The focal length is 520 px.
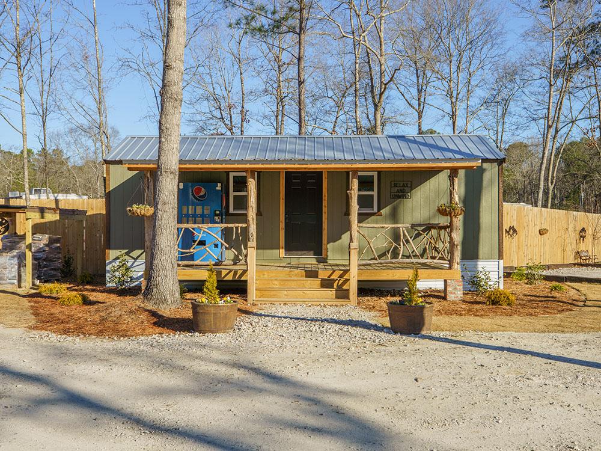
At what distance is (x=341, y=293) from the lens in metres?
9.22

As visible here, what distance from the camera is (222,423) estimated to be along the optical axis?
370 centimetres

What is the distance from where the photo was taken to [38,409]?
394 cm

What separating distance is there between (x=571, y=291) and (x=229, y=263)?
7.11 m

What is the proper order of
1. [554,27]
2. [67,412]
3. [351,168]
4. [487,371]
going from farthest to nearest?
[554,27] → [351,168] → [487,371] → [67,412]

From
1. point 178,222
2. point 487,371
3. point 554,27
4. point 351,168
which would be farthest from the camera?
point 554,27

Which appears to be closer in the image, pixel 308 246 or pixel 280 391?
pixel 280 391

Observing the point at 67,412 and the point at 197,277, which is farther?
the point at 197,277

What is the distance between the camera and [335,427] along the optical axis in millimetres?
3621

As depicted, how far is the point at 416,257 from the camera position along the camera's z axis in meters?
10.6

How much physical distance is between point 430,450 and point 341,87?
21.8 metres

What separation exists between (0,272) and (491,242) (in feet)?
32.9

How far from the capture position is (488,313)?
830 cm

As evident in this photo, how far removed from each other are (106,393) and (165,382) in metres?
0.51

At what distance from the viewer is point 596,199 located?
2586cm

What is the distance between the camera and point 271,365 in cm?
525

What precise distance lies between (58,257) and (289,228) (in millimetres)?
5632

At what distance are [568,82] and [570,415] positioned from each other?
2166cm

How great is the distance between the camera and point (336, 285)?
930 centimetres

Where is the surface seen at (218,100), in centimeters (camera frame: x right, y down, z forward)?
(-367, -559, 2352)

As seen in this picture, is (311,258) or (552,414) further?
(311,258)

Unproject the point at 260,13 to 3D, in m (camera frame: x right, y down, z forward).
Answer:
(-1.33, -7.04, 17.45)

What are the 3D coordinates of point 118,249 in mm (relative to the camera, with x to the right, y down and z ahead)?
(-3665, 477, 10547)
